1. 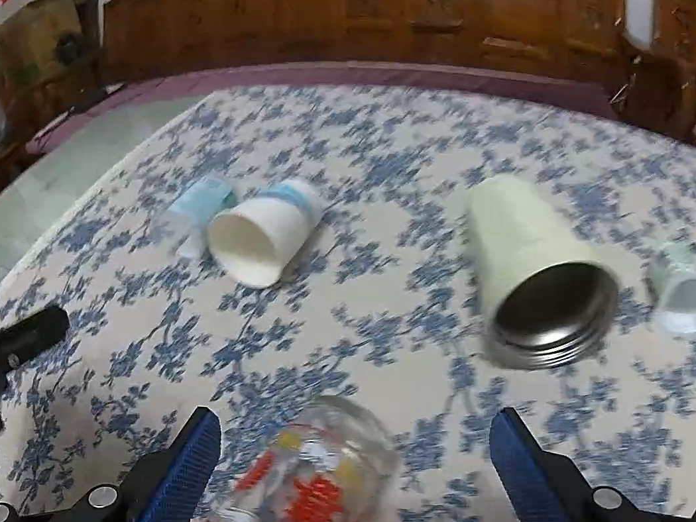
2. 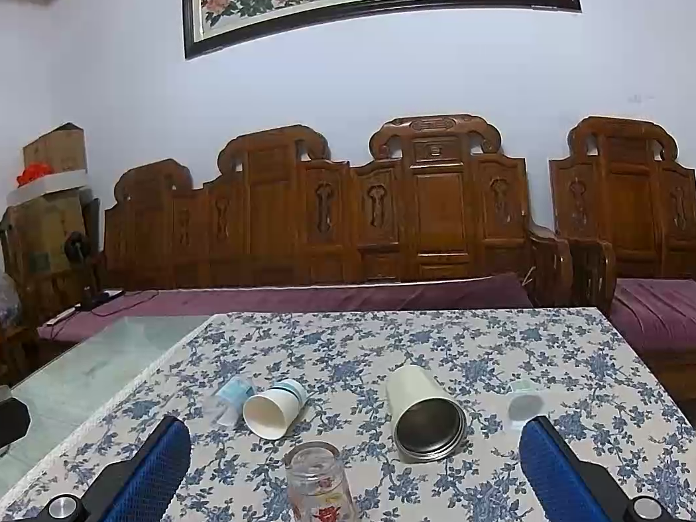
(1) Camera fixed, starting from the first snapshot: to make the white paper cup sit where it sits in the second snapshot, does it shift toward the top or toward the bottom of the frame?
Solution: toward the bottom
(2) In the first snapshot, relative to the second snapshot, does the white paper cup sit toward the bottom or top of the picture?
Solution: top
